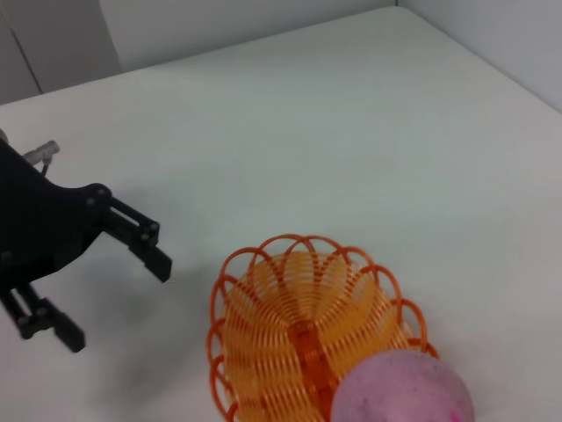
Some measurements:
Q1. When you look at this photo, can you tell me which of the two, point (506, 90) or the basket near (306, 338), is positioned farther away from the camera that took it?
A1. point (506, 90)

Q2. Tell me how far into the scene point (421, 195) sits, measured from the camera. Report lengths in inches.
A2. approximately 18.3 in

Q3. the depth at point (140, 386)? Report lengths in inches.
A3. approximately 14.0 in

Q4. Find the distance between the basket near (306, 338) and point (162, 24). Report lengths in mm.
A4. approximately 522 mm

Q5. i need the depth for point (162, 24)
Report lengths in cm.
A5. approximately 71.2 cm

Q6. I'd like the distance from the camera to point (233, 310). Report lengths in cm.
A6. approximately 34.9 cm

